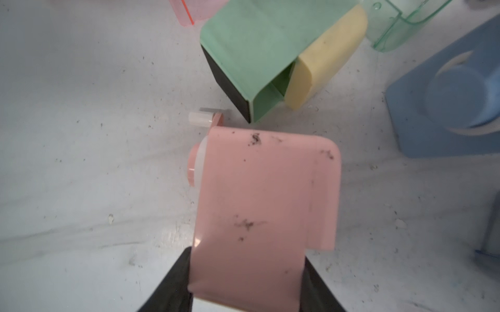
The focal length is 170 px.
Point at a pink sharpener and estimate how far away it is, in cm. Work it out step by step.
Position in the image: (266, 177)
Edge pixels: (197, 210), (337, 215)
Size in pixels = √((337 − 197)² + (215 − 210)²) = 140 px
Real size ≈ 5.9 cm
Distance from the camera = focal length × real size / size in pixels = 170 × 5.9 / 140 = 7.2 cm
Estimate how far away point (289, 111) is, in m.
0.14
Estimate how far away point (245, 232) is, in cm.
7.3
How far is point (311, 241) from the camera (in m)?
0.07
